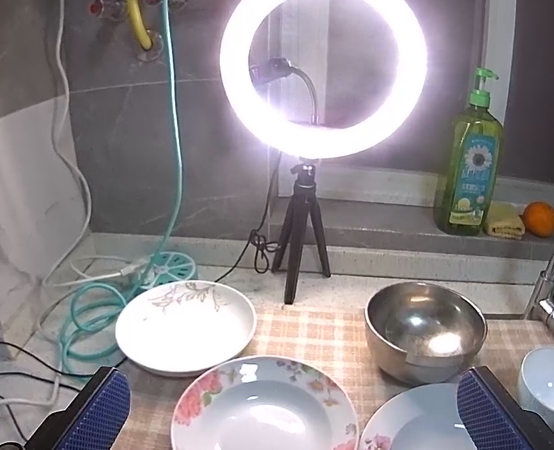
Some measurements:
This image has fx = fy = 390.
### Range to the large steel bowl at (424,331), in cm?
44.6 cm

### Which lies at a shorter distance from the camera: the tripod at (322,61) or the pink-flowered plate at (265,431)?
the pink-flowered plate

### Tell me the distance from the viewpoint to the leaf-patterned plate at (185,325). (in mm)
501 mm

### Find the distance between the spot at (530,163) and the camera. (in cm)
70.3 cm

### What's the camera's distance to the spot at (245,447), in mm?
339 mm

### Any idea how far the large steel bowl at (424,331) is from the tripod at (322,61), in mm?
473 mm

